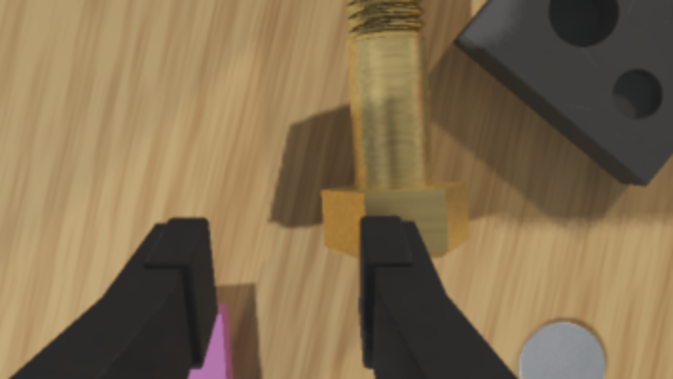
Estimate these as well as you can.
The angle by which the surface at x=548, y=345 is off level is 0 deg.
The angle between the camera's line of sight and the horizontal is 85 deg.
